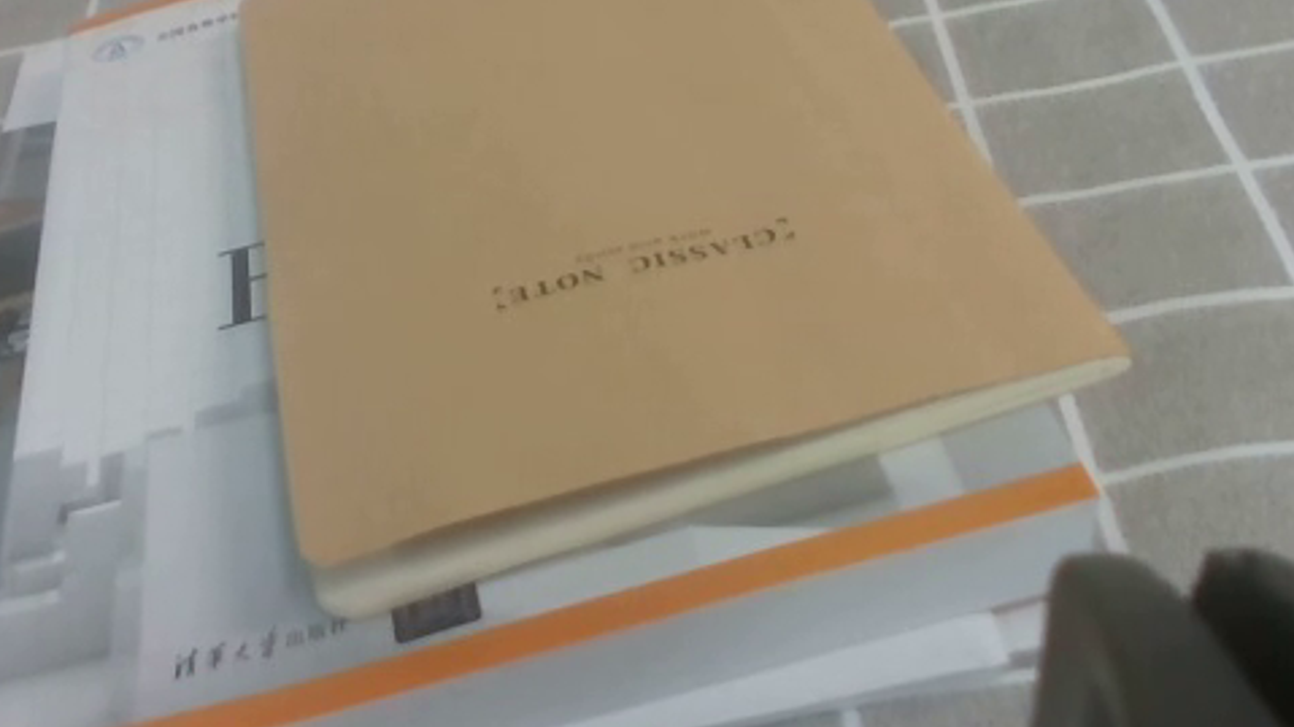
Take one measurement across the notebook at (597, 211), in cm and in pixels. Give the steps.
Real size ≈ 14.7 cm
Endpoints: (272, 313), (940, 104)
Size in the image = √((940 - 272)² + (313 - 104)²) = 700 px
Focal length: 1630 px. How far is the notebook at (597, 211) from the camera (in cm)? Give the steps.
Distance from the camera = focal length · real size / size in the image = 1630 · 14.7 / 700 = 34.2 cm
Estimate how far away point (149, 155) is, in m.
0.424
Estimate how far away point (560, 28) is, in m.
0.404
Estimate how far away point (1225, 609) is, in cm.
10.2
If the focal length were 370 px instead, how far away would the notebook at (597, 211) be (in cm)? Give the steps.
Distance from the camera = focal length · real size / size in the image = 370 · 14.7 / 700 = 7.8 cm
